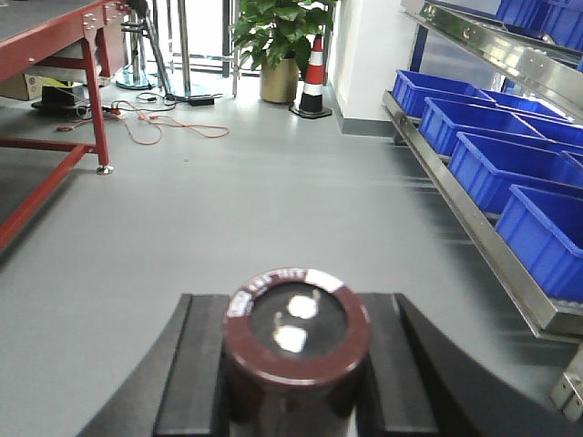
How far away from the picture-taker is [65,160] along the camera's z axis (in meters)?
2.04

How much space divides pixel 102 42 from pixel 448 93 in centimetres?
170.8

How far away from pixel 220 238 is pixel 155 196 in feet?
1.47

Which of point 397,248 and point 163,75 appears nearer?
point 397,248

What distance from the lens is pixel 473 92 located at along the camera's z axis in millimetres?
2570

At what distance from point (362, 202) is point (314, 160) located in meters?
0.47

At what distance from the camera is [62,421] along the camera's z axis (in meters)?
1.19

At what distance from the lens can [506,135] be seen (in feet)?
6.43

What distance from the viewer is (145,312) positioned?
1.52 metres

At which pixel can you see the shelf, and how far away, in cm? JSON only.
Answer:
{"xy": [474, 223], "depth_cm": 158.4}

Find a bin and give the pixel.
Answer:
[496,167]

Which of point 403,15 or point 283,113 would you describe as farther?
point 283,113

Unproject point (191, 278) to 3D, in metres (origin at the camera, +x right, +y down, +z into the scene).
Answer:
(-0.371, 0.278, 1.687)

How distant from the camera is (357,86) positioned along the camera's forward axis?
2.82m

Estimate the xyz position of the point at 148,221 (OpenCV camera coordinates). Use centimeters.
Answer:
(-61.8, 7.7, 195.3)

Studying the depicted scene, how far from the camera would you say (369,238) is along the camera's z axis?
2006 millimetres

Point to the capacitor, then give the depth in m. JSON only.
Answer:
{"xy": [296, 319], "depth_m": 0.096}

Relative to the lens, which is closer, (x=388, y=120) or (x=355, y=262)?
(x=355, y=262)

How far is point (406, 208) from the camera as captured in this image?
88.48 inches

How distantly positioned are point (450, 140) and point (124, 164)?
1610mm
